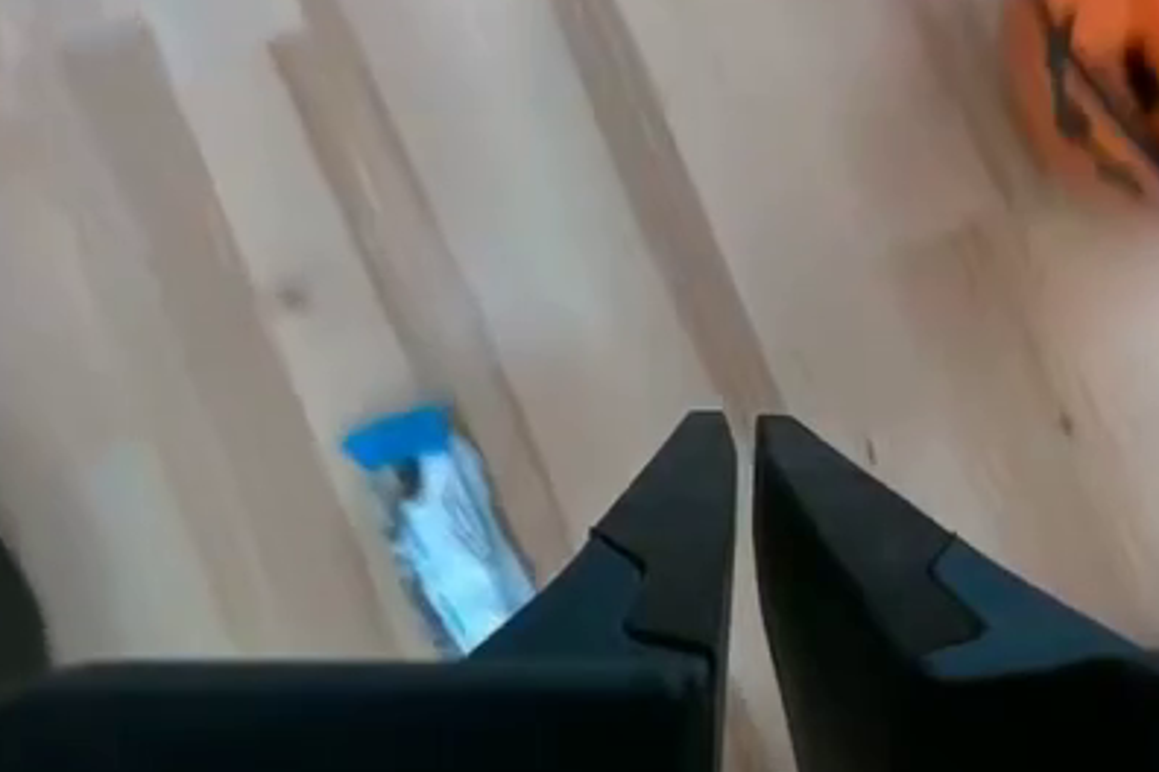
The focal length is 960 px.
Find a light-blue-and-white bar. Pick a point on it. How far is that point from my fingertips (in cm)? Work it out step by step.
Where the fingertips would meet: pixel (765, 469), depth: about 10.9 cm
Light-blue-and-white bar: pixel (437, 519), depth: about 26.1 cm
Ahead = object depth - fingertip depth = 26.1 - 10.9 = 15.2 cm
Right of the fingertips: about -7.5 cm
Down from the fingertips: about 4.0 cm
Distance = sqrt(ahead^2 + right^2 + down^2) = sqrt(15.2^2 + (-7.5)^2 + 4.0^2) = 17.4 cm
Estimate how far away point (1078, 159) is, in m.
0.26
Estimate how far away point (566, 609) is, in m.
0.06
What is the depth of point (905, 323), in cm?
28.4
